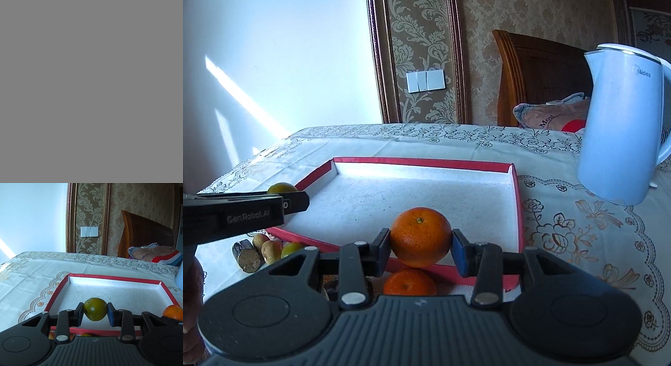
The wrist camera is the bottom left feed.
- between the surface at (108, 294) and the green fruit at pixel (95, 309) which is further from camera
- the surface at (108, 294)
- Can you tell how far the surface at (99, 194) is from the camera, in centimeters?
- 81.9 centimeters
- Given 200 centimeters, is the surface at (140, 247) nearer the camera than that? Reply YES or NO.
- YES
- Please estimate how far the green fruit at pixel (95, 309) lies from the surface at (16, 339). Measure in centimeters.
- 10.1 centimeters
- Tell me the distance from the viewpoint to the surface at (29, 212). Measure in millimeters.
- 649 millimeters
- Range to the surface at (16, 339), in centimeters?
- 4.9 centimeters
